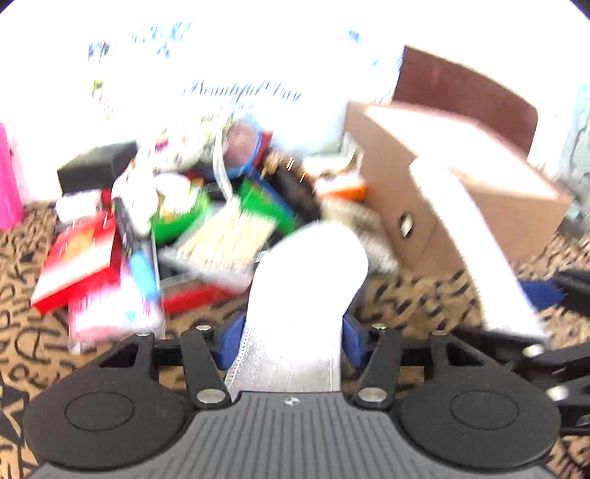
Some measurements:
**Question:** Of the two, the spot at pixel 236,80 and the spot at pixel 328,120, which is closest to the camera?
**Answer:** the spot at pixel 236,80

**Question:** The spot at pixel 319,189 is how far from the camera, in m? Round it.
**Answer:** approximately 0.35 m

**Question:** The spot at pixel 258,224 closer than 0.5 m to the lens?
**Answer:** yes

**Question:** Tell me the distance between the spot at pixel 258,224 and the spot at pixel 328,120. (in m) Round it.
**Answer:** approximately 0.25 m

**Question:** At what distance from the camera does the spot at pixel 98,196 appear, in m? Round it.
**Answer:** approximately 0.29 m

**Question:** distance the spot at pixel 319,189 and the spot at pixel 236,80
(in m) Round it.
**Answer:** approximately 0.20 m

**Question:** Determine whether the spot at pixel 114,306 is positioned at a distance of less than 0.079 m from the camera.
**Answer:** no

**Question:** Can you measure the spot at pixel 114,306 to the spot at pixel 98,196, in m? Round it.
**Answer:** approximately 0.20 m

